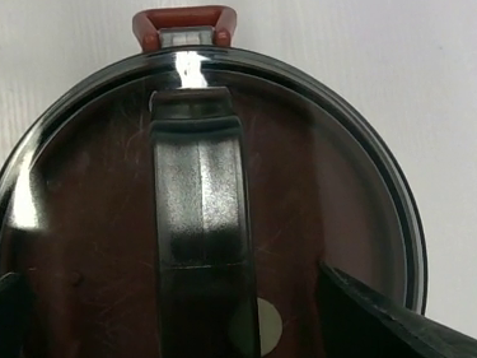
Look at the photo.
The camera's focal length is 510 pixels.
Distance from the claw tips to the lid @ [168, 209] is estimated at 4 centimetres.
